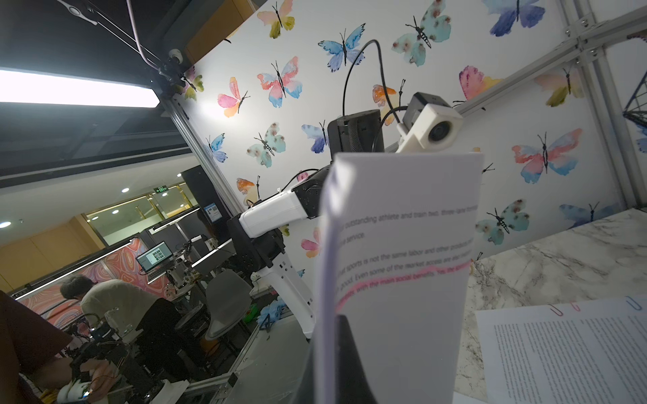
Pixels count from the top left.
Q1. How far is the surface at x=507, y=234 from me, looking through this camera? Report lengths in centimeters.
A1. about 68.7 cm

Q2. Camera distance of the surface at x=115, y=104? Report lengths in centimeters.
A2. about 60.0 cm

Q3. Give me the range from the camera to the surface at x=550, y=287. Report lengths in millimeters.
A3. about 490 mm

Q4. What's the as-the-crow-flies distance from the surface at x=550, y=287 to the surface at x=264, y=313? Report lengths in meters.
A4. about 0.987 m

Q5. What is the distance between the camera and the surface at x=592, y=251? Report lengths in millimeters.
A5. about 504 mm

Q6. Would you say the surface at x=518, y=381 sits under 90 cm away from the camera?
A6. yes

